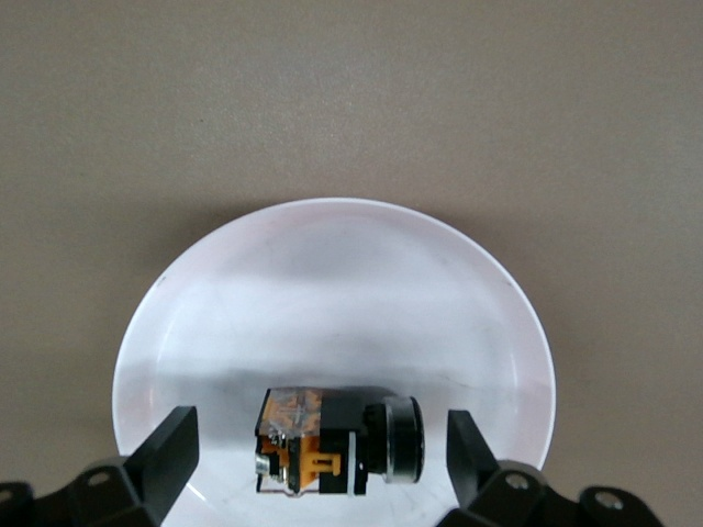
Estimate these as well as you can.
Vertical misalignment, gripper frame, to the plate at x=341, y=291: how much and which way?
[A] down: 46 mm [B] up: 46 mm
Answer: B
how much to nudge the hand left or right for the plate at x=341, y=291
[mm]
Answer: right: 5 mm
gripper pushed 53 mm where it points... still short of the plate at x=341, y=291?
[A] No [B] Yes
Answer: A
